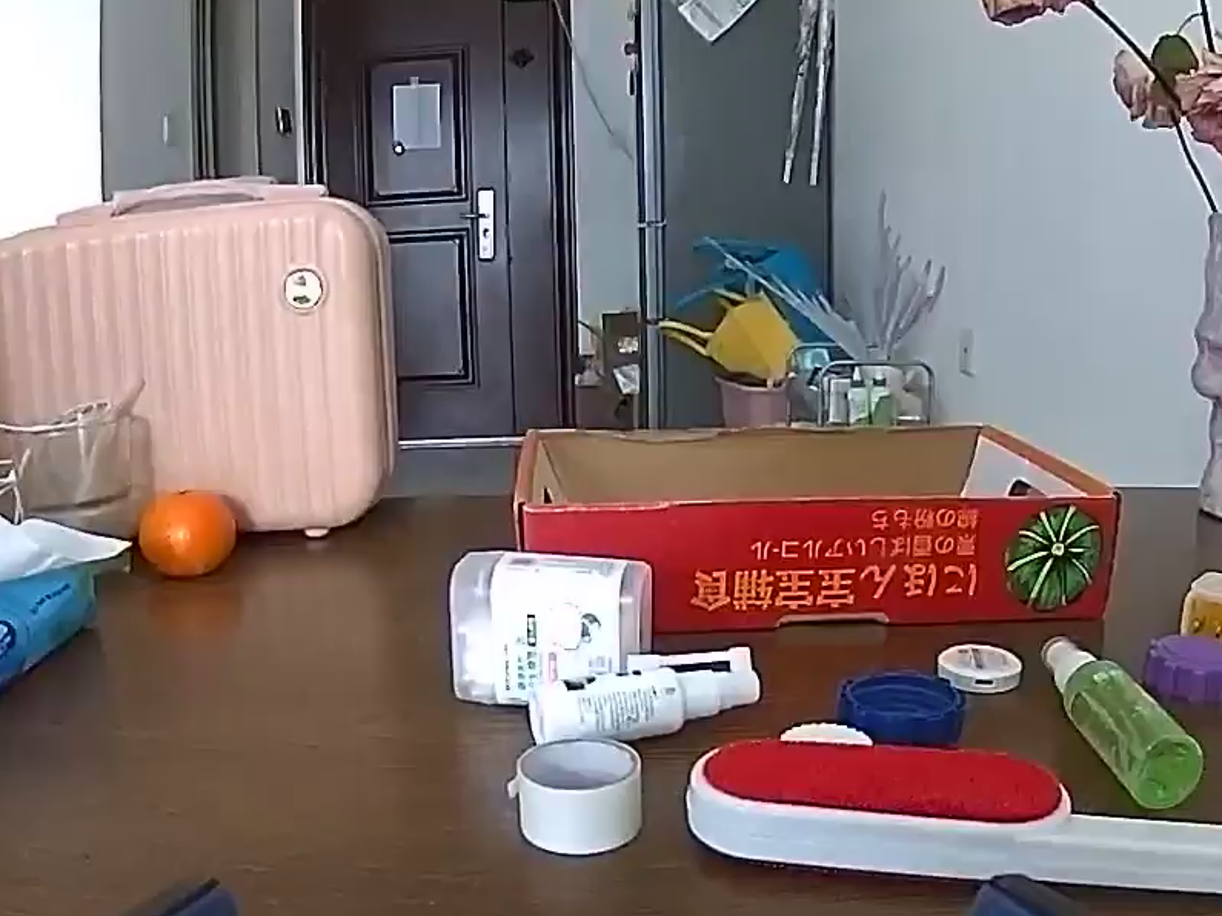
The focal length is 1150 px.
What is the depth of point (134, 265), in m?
0.72
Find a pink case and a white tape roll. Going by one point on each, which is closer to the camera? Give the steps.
Pink case: pixel (183, 355), depth ≈ 74.0 cm
White tape roll: pixel (577, 793), depth ≈ 38.9 cm
Comparison: 38.9 < 74.0
Closer to the camera: white tape roll
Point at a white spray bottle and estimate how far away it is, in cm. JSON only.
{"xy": [635, 700], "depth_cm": 46.8}
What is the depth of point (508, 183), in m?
4.79
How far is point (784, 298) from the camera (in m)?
2.77
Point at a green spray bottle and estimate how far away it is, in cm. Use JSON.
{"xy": [1122, 726], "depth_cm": 42.5}
